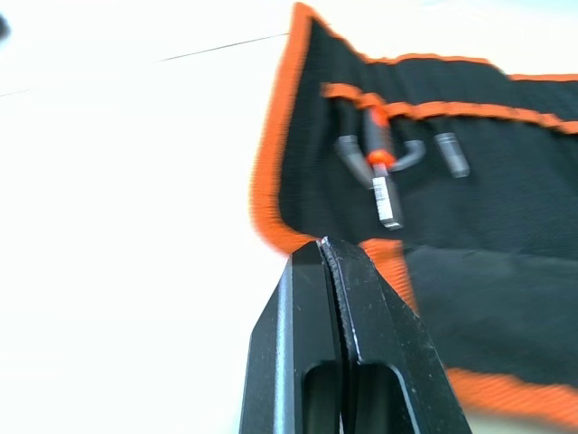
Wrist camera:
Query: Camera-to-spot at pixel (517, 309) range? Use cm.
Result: 9.8
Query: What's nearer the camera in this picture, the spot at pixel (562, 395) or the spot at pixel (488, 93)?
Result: spot at pixel (562, 395)
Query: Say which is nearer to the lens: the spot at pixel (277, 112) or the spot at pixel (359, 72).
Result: spot at pixel (277, 112)
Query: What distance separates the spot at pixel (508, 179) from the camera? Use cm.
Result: 14.9
